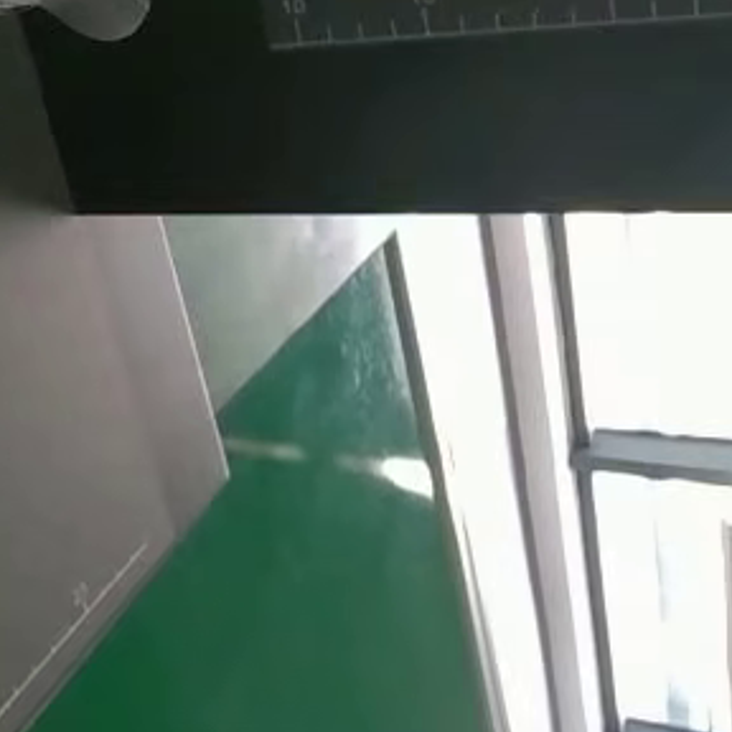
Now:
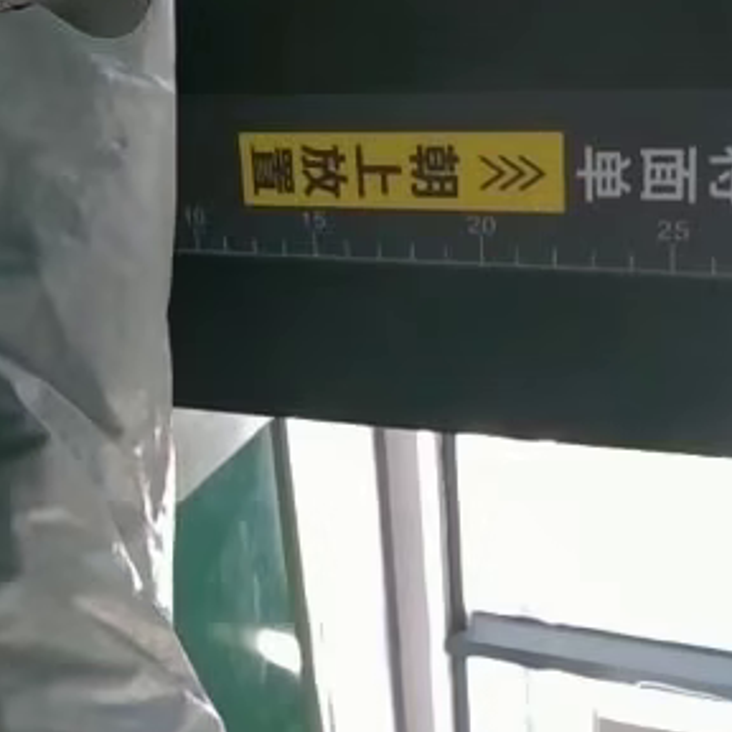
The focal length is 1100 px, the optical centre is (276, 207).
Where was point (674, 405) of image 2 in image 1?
out of view
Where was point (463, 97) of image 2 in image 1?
out of view
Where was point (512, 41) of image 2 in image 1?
out of view
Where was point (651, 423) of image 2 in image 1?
out of view
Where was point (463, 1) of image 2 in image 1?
out of view
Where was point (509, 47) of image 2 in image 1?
out of view
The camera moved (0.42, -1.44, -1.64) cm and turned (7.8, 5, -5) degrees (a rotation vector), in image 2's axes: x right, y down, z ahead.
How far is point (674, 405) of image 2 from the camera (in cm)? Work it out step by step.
Same point in image 1: out of view, so can't triangulate
Depth ≈ 24.1 cm
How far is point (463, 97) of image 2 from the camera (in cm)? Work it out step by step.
Same point in image 1: out of view, so can't triangulate
Depth ≈ 24.3 cm
